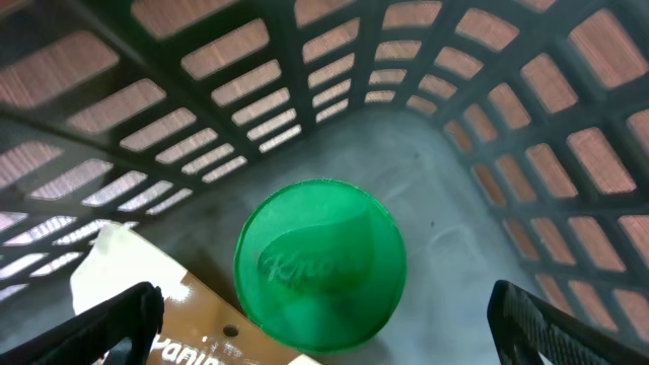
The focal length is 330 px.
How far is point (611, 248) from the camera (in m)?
0.131
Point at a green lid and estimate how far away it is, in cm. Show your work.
Pixel: (320, 270)
Edge pixels: (243, 227), (397, 304)
Apparent span = sqrt((397 - 243)^2 + (304 - 227)^2) = 172 px
Physical span: about 6.4 cm
Distance = focal length * physical span / apparent span = 330 * 6.4 / 172 = 12.3 cm
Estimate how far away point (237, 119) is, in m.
0.140
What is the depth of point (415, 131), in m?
0.208
